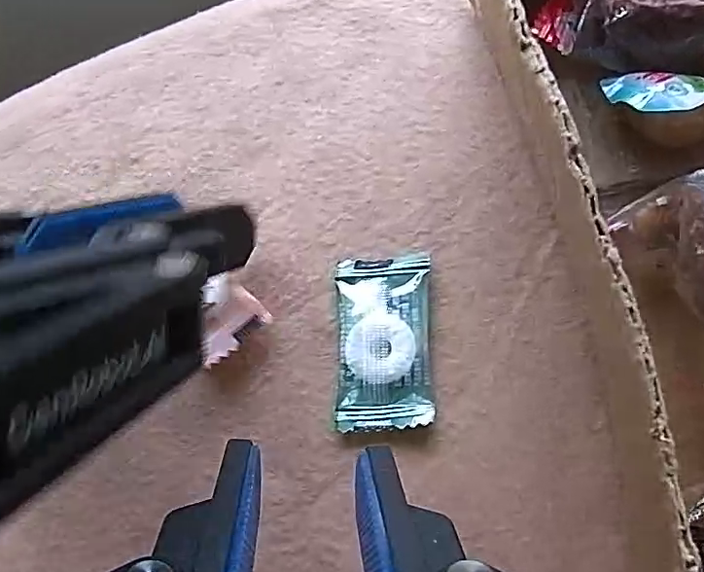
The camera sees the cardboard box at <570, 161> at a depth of 10cm.
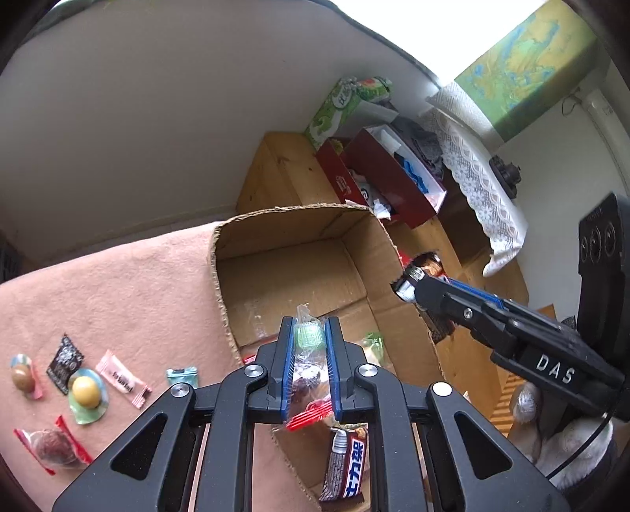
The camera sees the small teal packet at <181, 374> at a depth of 16cm.
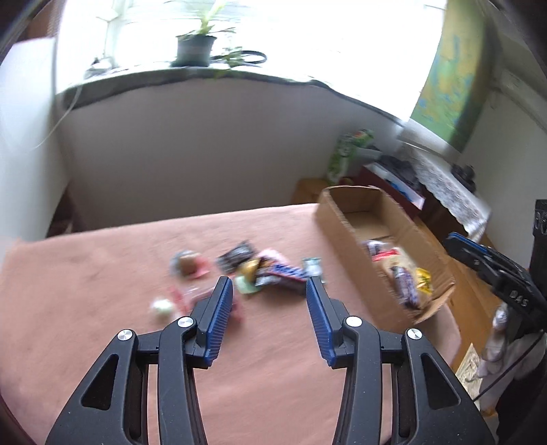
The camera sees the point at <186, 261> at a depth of 25cm.
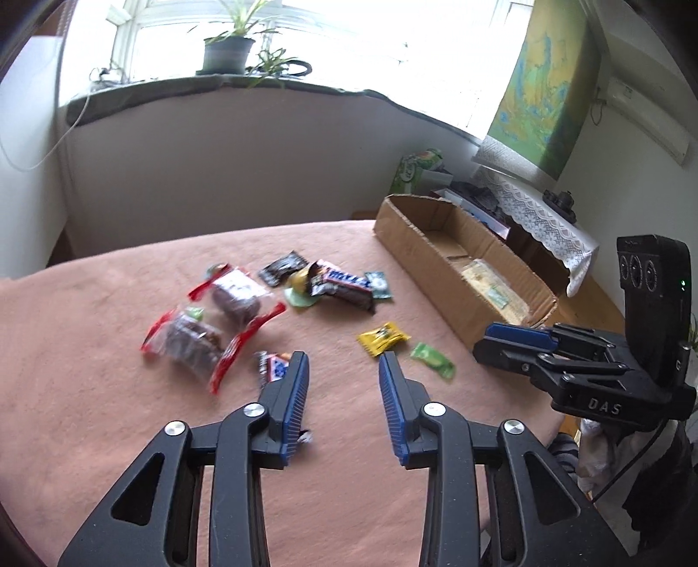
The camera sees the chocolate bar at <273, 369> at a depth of 19cm.
